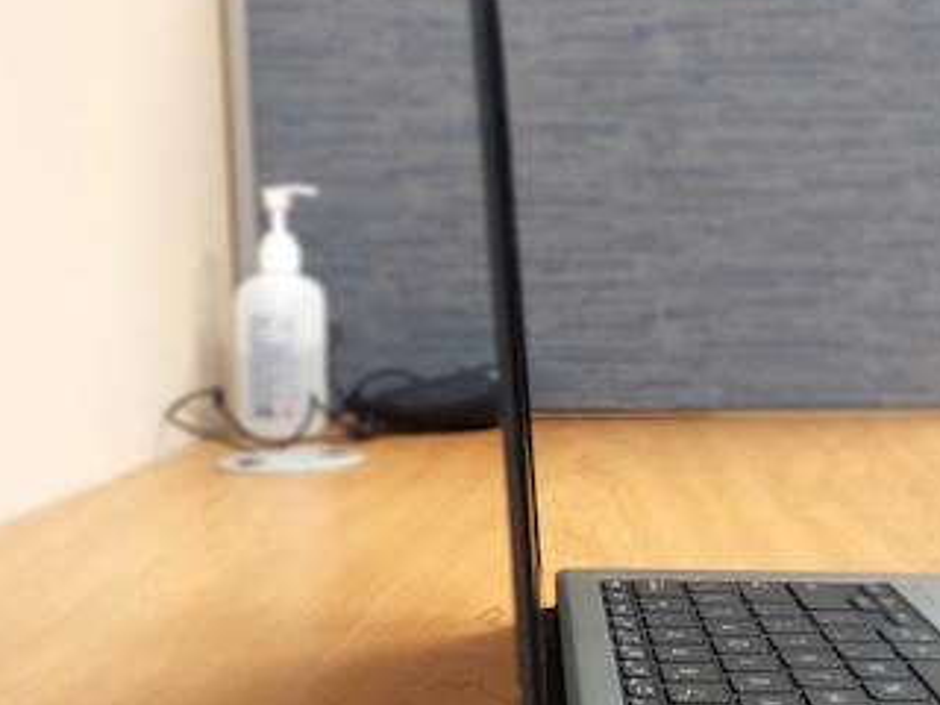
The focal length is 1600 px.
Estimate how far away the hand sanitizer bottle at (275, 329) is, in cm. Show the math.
Edge pixels: (282, 183), (280, 443)
Physical span ≈ 20.5 cm
Span in pixels = √((282 - 280)² + (443 - 183)²) = 260 px
Distance from the camera = focal length × physical span / span in pixels = 1600 × 20.5 / 260 = 126.2 cm
